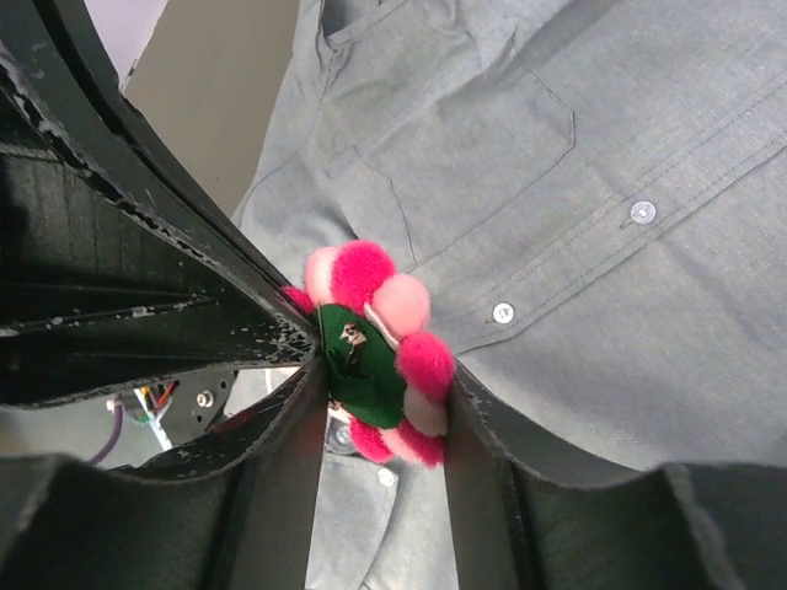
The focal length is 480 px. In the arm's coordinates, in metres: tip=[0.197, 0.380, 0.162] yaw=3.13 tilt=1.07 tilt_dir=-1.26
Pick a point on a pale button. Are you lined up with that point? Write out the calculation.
Pale button: pixel (504, 312)
Where the gripper would land if lowered vertically: (381, 364)
Gap right in the picture ~ -0.003 m
Gap up in the picture ~ 0.026 m
Picture right, in the arm's axes = (cos(yaw), sin(yaw)) = (cos(3.13), sin(3.13)) = (-1.000, 0.012)
Picture up, in the arm's axes = (-sin(yaw), cos(yaw)) = (-0.012, -1.000)
Move = gap right * picture right + gap up * picture up = -0.003 * (-1.000, 0.012) + 0.026 * (-0.012, -1.000) = (0.003, -0.026) m
Target = tip + move = (0.197, 0.380) + (0.003, -0.026) = (0.200, 0.354) m
Length of the move = sqrt(0.003**2 + (-0.026)**2) = 0.026 m
Lined up (within 0.02 m)? 0.026 >= 0.02, so no
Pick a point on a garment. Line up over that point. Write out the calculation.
Garment: pixel (569, 165)
Where the gripper would land if lowered vertically: (381, 364)
Gap right in the picture ~ 0.036 m
Gap up in the picture ~ 0.104 m
Picture right, in the arm's axes = (cos(yaw), sin(yaw)) = (cos(3.13), sin(3.13)) = (-1.000, 0.012)
Picture up, in the arm's axes = (-sin(yaw), cos(yaw)) = (-0.012, -1.000)
Move = gap right * picture right + gap up * picture up = 0.036 * (-1.000, 0.012) + 0.104 * (-0.012, -1.000) = (-0.037, -0.104) m
Target = tip + move = (0.197, 0.380) + (-0.037, -0.104) = (0.160, 0.276) m
Length of the move = sqrt((-0.037)**2 + (-0.104)**2) = 0.110 m
Lined up before the move (within 0.02 m)? 0.110 >= 0.02, so no
